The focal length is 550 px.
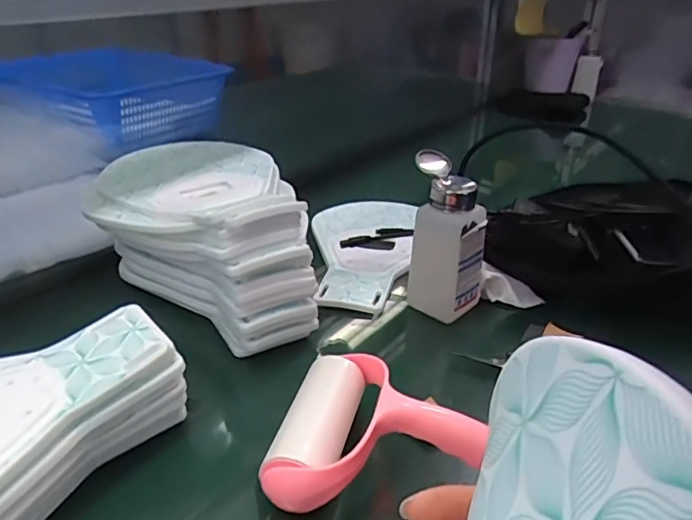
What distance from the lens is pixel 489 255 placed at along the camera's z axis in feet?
1.79

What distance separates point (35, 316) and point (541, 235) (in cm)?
51.9

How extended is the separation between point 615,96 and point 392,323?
6.350 feet

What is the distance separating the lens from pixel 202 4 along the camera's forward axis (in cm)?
40.5

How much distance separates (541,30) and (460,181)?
76.9cm

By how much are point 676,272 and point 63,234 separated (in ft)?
2.14

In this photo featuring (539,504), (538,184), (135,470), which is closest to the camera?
(539,504)

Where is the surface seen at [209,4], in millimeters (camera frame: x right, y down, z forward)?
(-100, -188, 409)

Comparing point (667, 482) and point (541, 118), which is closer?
point (667, 482)

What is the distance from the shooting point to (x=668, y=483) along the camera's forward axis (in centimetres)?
9.7

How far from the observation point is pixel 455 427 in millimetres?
338

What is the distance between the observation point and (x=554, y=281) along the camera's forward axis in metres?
0.53

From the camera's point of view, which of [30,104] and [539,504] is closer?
[539,504]

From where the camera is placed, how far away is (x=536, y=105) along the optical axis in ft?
3.84

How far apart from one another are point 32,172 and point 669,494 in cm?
91.6

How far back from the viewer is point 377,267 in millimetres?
600

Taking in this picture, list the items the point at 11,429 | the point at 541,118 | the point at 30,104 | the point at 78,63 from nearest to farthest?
1. the point at 11,429
2. the point at 30,104
3. the point at 78,63
4. the point at 541,118

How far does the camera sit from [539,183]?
153.0cm

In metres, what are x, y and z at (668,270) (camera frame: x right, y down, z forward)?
(0.287, 0.009, 0.486)

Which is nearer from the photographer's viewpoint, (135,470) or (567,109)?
(135,470)

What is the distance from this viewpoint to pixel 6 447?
305mm

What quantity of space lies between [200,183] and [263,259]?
0.550 feet

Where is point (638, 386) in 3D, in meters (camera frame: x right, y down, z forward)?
(0.061, 0.026, 0.113)
